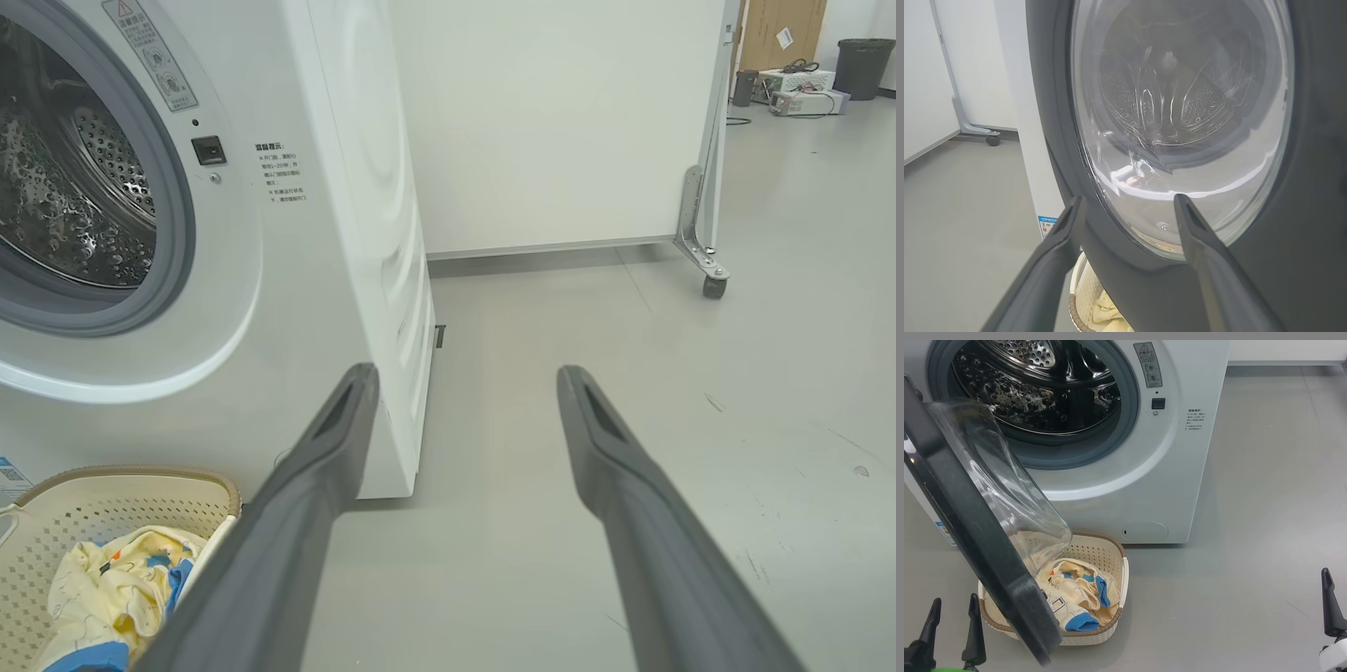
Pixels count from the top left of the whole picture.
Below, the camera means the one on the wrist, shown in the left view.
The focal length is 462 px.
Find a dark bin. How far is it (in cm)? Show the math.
Location: (855, 67)
Endpoints: (860, 100), (868, 39)
Span in pixels = √((868 - 860)² + (100 - 39)²) = 62 px
Actual span ≈ 29.0 cm
Distance = focal length · actual span / span in pixels = 462 · 29.0 / 62 = 216.1 cm
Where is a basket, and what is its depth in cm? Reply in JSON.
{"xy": [86, 504], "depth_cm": 54.9}
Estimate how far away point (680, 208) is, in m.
1.02
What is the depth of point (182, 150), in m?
0.36
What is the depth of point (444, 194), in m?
1.00
